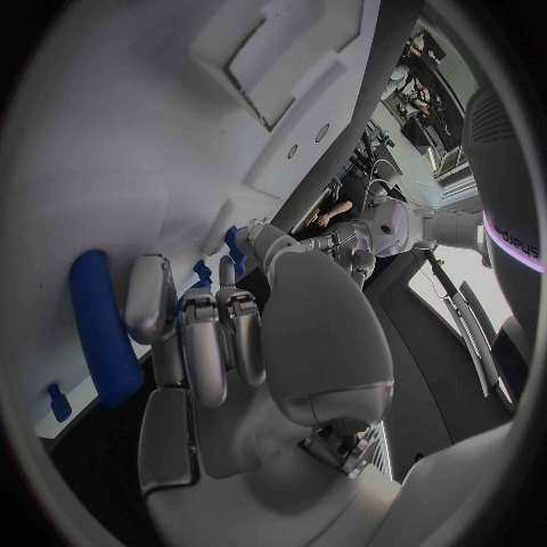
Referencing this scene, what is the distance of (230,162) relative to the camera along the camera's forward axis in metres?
0.082

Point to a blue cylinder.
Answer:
(100, 325)

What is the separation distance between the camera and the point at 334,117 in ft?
0.392

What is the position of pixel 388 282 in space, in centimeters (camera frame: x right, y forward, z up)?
(214.6, 227.1, -13.7)

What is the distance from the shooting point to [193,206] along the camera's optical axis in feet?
0.270

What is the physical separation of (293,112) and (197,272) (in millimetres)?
141

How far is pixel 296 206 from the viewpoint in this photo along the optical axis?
0.404 meters

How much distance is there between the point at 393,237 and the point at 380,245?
35mm

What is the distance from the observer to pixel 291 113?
8.7cm

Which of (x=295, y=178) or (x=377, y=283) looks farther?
(x=377, y=283)

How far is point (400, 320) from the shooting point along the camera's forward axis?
1.548m

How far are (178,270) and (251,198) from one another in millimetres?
84

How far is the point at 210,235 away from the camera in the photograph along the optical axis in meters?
0.126

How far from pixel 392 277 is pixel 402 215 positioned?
2761 mm

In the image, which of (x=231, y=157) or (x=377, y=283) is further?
(x=377, y=283)

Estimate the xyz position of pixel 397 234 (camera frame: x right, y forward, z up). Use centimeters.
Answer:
(27.1, 25.3, 6.5)

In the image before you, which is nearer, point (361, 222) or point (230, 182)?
point (230, 182)

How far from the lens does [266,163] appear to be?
10.6 centimetres
